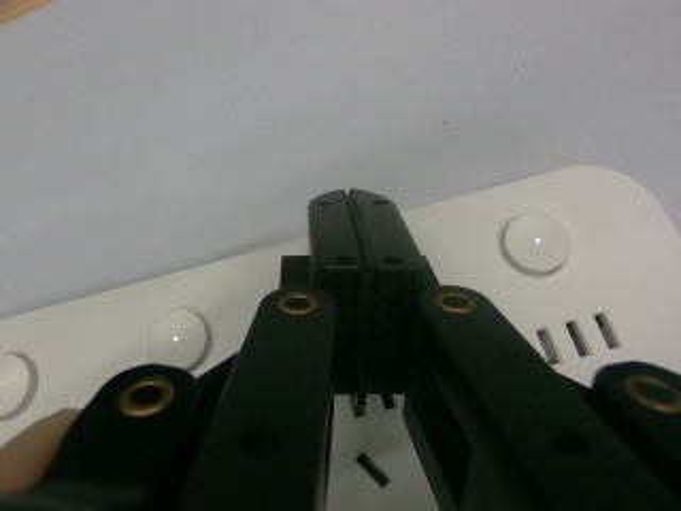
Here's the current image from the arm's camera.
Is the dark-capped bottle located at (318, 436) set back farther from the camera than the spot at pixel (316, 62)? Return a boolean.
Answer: I can't find the dark-capped bottle in this picture.
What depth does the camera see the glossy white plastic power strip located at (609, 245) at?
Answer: About 0.11 m.
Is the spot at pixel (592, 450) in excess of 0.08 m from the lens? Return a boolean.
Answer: false
